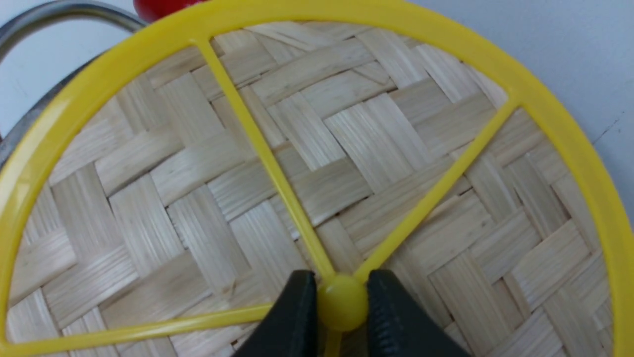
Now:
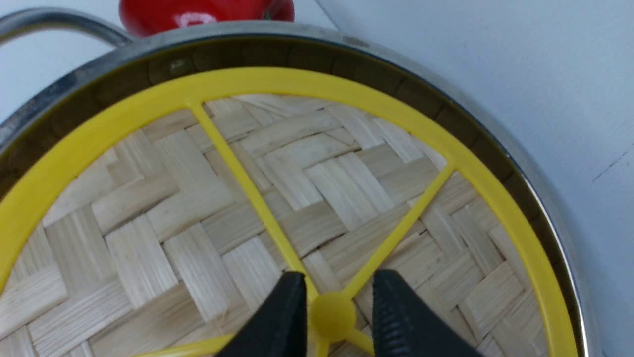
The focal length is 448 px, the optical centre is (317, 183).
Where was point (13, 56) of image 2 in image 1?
[38, 44]
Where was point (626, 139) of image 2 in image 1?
[617, 109]
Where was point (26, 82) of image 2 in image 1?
[52, 68]
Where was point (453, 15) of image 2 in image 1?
out of view
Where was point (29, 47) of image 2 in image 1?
[53, 36]
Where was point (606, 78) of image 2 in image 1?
[598, 50]
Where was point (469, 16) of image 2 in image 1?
out of view
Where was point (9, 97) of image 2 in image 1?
[37, 83]
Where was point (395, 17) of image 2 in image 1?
out of view
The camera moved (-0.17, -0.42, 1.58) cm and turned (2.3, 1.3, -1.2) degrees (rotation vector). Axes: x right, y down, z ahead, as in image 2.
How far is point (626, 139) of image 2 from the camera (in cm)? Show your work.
In image 1: (617, 109)
Lens distortion: small
With the camera's turn undone = (617, 109) rotated by (-2.3, -1.3, 1.2) degrees = (602, 134)
Parallax in x = 602 - 626 = -24 px
Pixels from centre = 602 - 317 = 285 px
Depth = (focal length * move right - pixels from centre * move ahead) / parallax = (448 * (-0.17) - 285 * 1.58) / (-24) = (-76.16 - 450.3) / (-24) = -526.46 / (-24) = 21.9 cm
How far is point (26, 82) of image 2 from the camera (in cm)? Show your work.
In image 1: (52, 68)
Lens distortion: small
With the camera's turn undone = (52, 68) rotated by (-2.3, -1.3, 1.2) degrees = (43, 80)
Parallax in x = 43 - 26 = 17 px
Pixels from centre = 43 - 317 = -274 px
Depth = (focal length * move right - pixels from centre * move ahead) / parallax = (448 * (-0.17) - (-274) * 1.58) / 17 = (-76.16 - (-432.92)) / 17 = 356.76 / 17 = 21.0 cm
